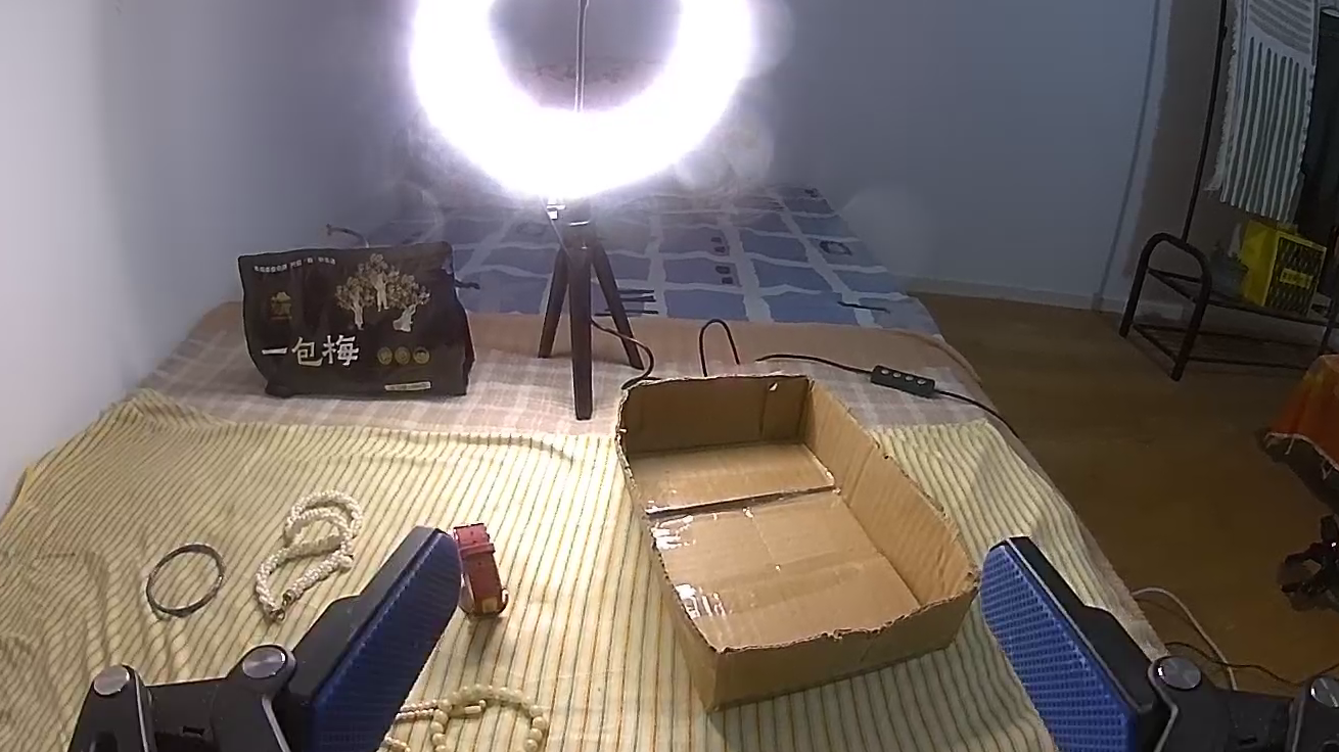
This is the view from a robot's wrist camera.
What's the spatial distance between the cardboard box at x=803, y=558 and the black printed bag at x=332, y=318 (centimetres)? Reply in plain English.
It's about 47.7 cm.
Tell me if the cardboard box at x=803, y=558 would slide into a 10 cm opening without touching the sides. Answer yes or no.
No
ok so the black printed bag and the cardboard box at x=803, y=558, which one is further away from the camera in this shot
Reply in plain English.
The black printed bag is the more distant one.
